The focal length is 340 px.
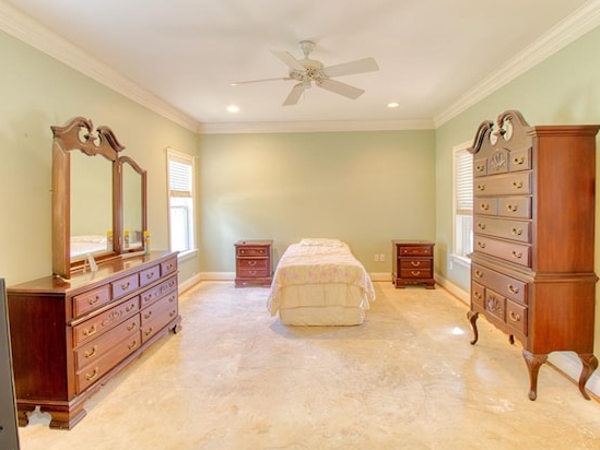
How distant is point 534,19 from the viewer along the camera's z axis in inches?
95.5

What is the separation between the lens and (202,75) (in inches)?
134

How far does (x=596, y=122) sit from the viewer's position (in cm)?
229

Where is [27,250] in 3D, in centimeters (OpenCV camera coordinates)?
(-197, 19, 240)

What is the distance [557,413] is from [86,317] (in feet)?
10.0

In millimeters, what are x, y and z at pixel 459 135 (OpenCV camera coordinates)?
(2161, -1208, 4576)

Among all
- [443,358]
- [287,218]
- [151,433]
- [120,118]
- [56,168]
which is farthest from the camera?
[287,218]

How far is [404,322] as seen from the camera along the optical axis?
373 cm

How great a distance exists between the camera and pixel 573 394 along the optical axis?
234 centimetres

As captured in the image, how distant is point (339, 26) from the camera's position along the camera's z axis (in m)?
2.47

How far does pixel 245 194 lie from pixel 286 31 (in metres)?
3.42

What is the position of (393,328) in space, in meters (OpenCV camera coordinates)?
(0.99, 1.09, 3.58)

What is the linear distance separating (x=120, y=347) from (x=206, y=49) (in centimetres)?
249

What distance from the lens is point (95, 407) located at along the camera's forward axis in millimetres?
2207

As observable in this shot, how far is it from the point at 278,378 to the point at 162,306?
1359 millimetres

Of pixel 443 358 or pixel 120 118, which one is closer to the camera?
pixel 443 358

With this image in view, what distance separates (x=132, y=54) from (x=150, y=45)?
10.8 inches

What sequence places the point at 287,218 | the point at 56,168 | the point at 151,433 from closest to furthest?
the point at 151,433 → the point at 56,168 → the point at 287,218

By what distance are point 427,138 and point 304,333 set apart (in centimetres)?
386

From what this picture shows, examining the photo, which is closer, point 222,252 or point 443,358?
point 443,358

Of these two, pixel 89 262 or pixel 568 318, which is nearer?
pixel 568 318

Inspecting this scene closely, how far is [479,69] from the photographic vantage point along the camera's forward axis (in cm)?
334

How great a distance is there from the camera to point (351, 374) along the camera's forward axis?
2639 millimetres
